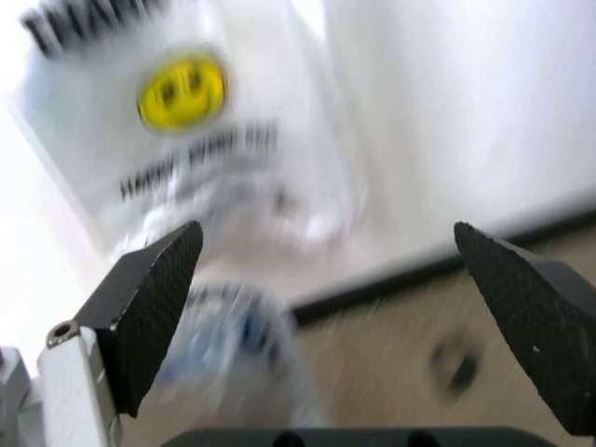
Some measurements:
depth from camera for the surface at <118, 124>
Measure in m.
approximately 0.343 m
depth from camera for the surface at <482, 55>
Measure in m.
approximately 0.353 m
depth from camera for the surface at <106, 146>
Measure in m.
approximately 0.344 m
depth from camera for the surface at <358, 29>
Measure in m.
approximately 0.342 m
